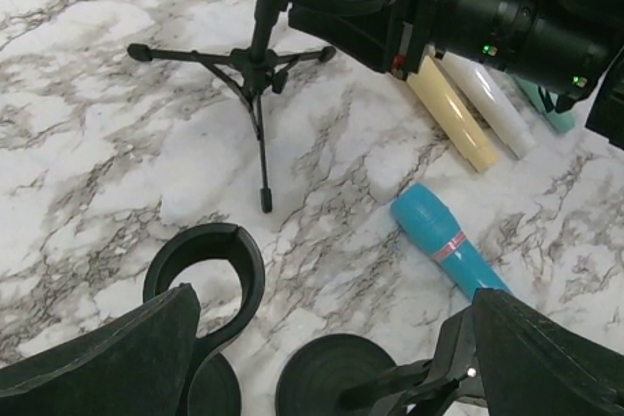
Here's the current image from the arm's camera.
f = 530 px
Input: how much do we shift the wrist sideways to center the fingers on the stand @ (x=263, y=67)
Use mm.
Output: Left 77 mm.
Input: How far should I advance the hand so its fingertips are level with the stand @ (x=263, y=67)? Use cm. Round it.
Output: 32 cm.
